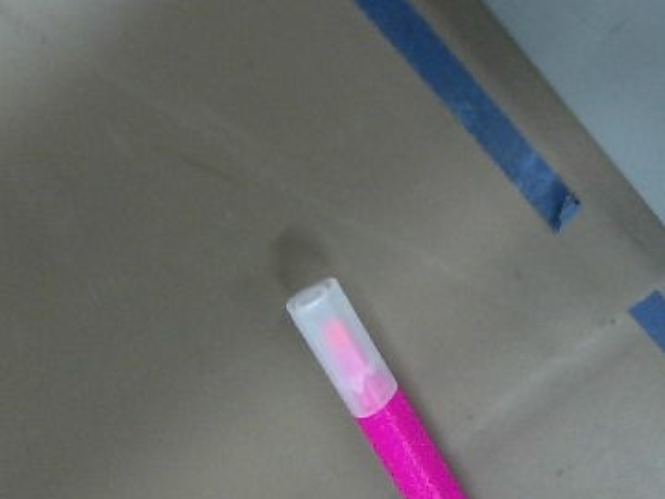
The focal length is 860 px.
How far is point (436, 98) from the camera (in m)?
0.219
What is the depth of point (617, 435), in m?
0.251
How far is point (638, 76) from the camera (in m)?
0.208
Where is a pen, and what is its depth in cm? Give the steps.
Pixel: (326, 318)
Opposite edges: (395, 483), (440, 457)
Size in the image = √((440 - 395)² + (483 - 457)²) = 52 px
Physical size ≈ 1.5 cm
Depth = focal length × physical size / size in the image = 860 × 1.5 / 52 = 24.8 cm
